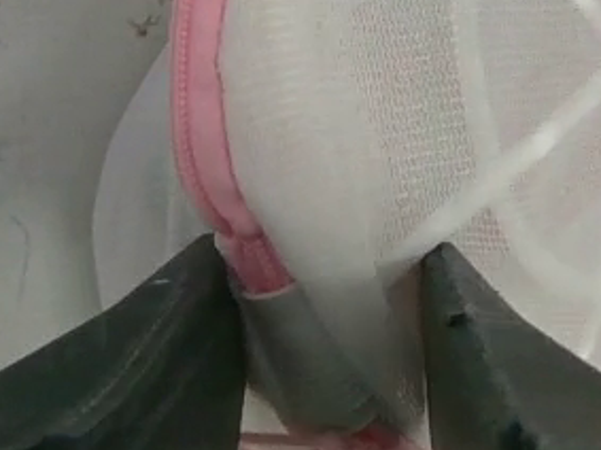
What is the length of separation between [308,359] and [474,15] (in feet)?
0.187

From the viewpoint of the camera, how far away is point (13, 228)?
200 mm

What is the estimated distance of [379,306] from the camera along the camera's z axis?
0.129 metres

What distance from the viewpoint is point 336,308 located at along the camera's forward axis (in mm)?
126

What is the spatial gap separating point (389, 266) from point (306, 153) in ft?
0.068

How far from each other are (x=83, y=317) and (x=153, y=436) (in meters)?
0.130

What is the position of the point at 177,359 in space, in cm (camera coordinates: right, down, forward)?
(-1.3, 1.4, 10.1)

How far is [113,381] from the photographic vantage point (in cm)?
8.9

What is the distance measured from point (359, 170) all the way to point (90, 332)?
4.4 centimetres

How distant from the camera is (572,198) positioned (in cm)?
15.1

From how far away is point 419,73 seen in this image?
133 millimetres

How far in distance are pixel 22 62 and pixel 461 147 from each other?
0.102 metres

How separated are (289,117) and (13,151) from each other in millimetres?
95

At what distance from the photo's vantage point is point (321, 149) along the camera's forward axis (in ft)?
0.405

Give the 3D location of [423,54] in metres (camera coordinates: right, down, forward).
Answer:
(0.018, -0.025, 0.133)

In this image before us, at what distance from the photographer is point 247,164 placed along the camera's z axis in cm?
12.0

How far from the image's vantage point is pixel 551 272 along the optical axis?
150 millimetres

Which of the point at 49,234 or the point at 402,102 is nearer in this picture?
the point at 402,102

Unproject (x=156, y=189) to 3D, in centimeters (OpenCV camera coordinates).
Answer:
(-3.0, -0.8, 19.5)
